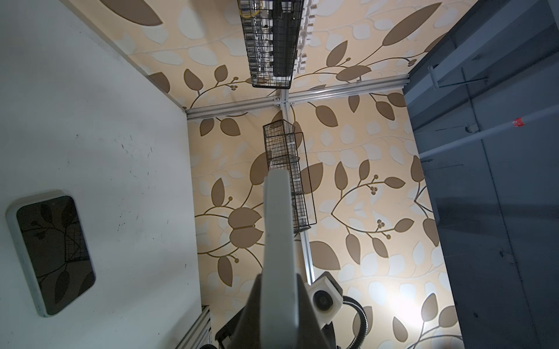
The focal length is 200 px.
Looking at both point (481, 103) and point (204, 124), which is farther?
point (481, 103)

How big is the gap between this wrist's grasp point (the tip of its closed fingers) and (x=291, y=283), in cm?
3.5

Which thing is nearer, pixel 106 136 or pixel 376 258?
pixel 106 136

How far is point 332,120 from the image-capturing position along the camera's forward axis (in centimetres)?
83.1

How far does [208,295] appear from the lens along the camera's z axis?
75.1 centimetres

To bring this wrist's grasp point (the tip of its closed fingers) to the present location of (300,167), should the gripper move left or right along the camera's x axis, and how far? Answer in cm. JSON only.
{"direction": "right", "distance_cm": 9.1}

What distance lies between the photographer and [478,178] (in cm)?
245.7

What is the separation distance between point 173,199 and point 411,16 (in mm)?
846

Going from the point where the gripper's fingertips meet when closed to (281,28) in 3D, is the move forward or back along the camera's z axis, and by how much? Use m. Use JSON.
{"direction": "forward", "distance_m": 0.214}

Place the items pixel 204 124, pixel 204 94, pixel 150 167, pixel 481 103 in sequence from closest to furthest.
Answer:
pixel 150 167 → pixel 204 94 → pixel 204 124 → pixel 481 103

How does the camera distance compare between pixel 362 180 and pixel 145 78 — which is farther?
pixel 362 180

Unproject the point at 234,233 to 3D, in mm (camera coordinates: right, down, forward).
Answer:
(-179, 225, 783)

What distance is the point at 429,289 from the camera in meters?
0.728

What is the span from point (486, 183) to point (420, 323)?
2.655 m

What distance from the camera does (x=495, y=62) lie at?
2.181 meters

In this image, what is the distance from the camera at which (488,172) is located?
92.43 inches

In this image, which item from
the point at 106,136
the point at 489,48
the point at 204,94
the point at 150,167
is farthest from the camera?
the point at 489,48

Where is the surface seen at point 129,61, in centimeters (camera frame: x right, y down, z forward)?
(-39.5, -28.1, 51.7)

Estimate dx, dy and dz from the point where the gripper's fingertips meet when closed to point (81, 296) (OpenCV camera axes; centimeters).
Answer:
(-31.4, 13.2, 21.4)

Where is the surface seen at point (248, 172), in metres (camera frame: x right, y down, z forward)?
(-0.127, -0.009, 0.817)

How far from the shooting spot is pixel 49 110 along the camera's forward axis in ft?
0.995

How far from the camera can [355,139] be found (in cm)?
81.8

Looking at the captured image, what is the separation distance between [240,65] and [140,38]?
0.260 metres

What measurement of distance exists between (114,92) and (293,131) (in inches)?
21.95

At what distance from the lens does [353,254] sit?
2.468 feet

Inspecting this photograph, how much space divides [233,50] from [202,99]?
27.2 centimetres

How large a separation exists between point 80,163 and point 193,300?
51.1 cm
